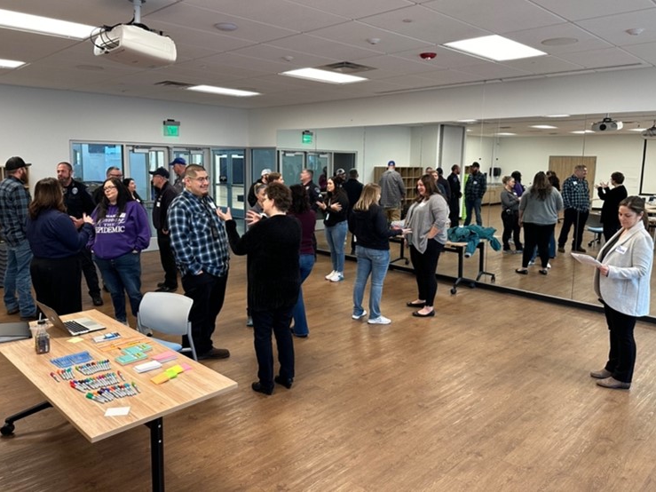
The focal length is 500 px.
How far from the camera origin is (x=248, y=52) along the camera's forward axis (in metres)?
5.63

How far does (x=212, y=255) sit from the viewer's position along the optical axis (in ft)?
13.5

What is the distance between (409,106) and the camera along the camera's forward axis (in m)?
8.40

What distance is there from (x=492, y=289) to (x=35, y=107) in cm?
811

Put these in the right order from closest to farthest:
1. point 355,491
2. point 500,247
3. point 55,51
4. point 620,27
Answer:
1. point 355,491
2. point 620,27
3. point 55,51
4. point 500,247

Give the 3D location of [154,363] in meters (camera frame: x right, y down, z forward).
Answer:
(-0.92, 0.62, 2.63)

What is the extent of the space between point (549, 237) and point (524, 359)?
3254 mm

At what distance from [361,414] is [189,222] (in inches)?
78.1

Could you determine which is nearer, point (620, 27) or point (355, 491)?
point (355, 491)

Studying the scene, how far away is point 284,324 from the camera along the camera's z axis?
3832mm

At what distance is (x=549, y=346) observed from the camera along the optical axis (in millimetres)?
5119

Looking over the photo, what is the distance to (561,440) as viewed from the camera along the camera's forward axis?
3.38 m

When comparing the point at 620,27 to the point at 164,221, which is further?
the point at 164,221

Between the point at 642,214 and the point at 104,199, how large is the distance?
4741mm

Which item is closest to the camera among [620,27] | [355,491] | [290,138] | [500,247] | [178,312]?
[355,491]

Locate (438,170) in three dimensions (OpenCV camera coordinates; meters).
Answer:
(1.91, -1.32, 8.67)

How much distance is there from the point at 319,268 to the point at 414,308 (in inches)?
105

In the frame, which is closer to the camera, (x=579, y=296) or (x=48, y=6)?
(x=48, y=6)

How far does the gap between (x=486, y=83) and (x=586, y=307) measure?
346 cm

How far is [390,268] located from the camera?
28.5 ft

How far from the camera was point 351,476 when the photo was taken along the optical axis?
294 cm

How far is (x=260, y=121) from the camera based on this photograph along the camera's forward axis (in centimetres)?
1129

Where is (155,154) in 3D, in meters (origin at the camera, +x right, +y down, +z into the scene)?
(-3.54, -1.89, 10.28)
